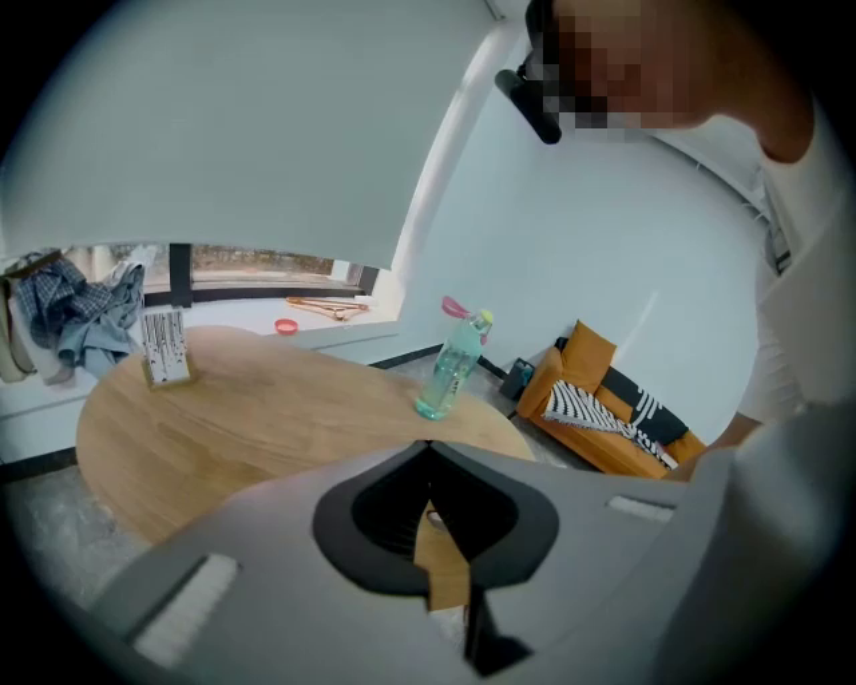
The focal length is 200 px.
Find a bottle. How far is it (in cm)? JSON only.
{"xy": [462, 351], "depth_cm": 37.5}
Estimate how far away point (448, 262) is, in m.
1.17
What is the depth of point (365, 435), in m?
0.35
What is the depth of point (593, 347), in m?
1.29
